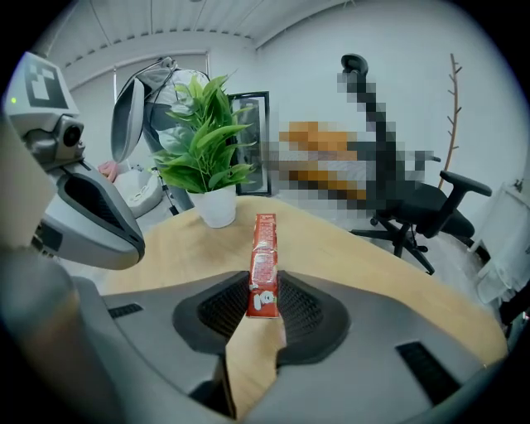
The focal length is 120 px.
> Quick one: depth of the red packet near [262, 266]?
Around 113 millimeters.
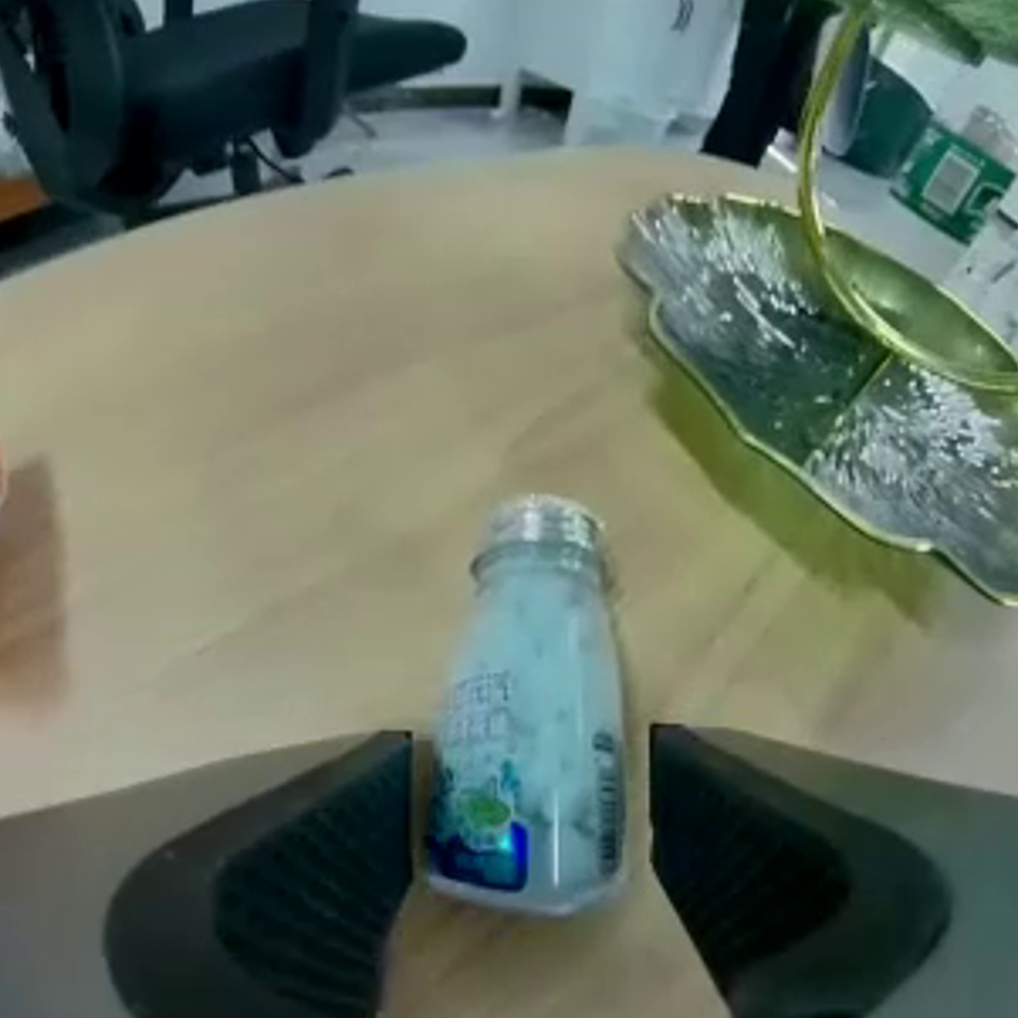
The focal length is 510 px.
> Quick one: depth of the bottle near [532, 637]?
Around 97 millimeters.
